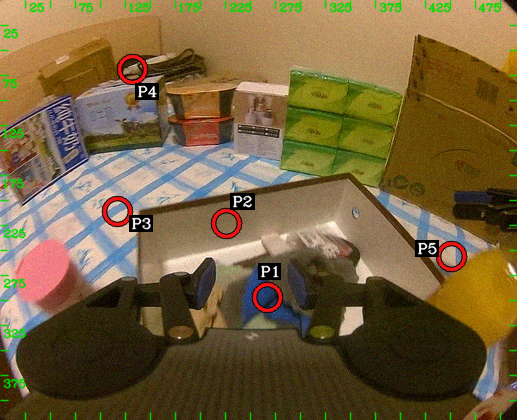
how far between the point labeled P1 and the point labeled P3 0.37 m
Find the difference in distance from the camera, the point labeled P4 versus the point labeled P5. 0.65 m
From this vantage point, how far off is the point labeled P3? 0.46 m
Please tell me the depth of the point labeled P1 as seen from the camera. 0.28 m
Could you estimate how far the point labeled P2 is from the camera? 0.36 m
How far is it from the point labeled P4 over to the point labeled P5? 1.51 m
